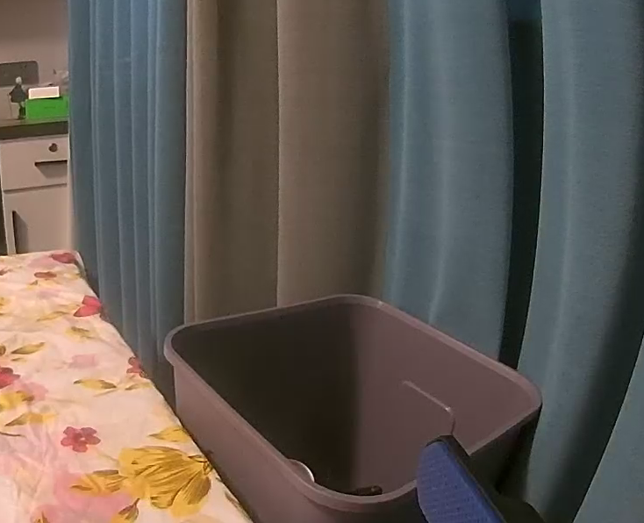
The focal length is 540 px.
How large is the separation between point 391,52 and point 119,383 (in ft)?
1.305

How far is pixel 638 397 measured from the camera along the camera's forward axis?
295 mm

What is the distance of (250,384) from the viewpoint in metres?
0.480

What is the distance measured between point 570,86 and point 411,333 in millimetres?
269

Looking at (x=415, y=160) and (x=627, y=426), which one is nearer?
(x=627, y=426)

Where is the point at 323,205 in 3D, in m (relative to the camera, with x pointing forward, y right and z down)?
(0.557, 0.002, -0.057)

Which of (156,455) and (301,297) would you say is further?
(301,297)

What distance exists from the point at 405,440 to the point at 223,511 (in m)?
0.265

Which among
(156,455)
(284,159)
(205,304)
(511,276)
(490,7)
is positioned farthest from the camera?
(205,304)

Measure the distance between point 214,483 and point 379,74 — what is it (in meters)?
0.400

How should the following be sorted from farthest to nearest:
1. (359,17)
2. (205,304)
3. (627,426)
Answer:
1. (205,304)
2. (359,17)
3. (627,426)

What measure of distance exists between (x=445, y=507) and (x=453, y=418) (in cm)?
39.8

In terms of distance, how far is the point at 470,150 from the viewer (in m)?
0.432

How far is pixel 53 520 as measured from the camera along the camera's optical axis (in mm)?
259

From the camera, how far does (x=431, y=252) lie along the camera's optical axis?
50.3cm

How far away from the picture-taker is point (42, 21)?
5.760 ft

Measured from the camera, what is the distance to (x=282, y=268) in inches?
23.56

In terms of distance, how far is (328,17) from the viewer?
499mm

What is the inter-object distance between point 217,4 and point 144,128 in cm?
35.0

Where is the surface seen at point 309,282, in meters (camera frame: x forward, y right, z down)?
(0.584, -0.014, 0.023)

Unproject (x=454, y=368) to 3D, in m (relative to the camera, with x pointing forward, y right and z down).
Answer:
(0.470, 0.121, 0.092)

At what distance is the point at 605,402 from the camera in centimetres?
33.6

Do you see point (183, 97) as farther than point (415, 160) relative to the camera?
Yes
